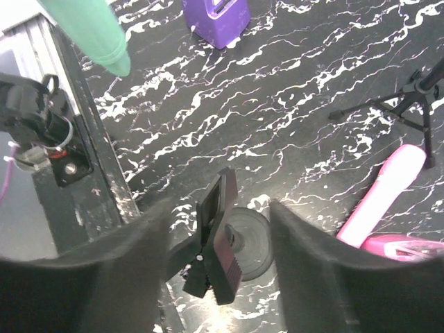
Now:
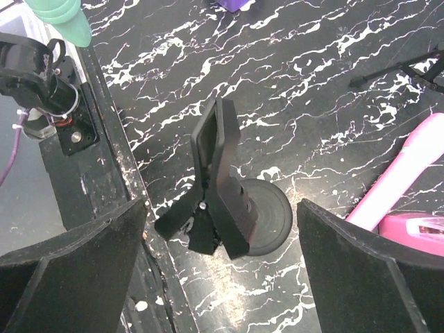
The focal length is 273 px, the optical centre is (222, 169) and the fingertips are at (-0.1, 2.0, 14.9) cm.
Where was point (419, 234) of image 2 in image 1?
[396, 256]
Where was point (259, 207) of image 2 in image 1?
[246, 237]
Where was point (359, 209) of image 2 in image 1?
[342, 233]
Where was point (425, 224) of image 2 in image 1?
[402, 248]
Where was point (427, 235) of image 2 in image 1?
[403, 258]
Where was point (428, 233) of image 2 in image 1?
[404, 256]
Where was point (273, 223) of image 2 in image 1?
[258, 253]
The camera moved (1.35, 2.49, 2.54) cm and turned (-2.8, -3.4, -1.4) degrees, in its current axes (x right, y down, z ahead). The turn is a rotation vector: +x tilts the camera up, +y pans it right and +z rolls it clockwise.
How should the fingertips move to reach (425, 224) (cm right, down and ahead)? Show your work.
Match in image 1: (402, 248)
Lens distortion: small, but there's too little parallax to triangulate reliably
Depth by eye ≈ 28.6 cm
Right of the camera ≈ 21.6 cm
Down from the camera ≈ 5.9 cm
Offset = (right, down, depth) - fingertips = (21.6, 5.9, 28.6) - (-0.1, 2.0, 14.9) = (21.7, 3.9, 13.7) cm
Between the fingers? no
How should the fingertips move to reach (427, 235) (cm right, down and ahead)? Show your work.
Match in image 1: (403, 258)
Lens distortion: small
Corrected for the turn = (403, 258) rotated by (2.8, 3.4, 1.4) degrees = (422, 252)
Parallax in y = 252 - 235 = 17 px
Pixels from centre = 252 - 169 = 83 px
Depth = (focal length × move down - pixels from centre × move ahead) / parallax = (273 × 2.49 - 83 × 2.54) / 17 = (679.77 - 210.82) / 17 = 468.95 / 17 = 27.6 cm
Right of the camera ≈ 21.1 cm
Down from the camera ≈ 6.8 cm
Offset = (right, down, depth) - fingertips = (21.1, 6.8, 27.6) - (-0.1, 2.0, 14.9) = (21.2, 4.8, 12.7) cm
Between the fingers? no
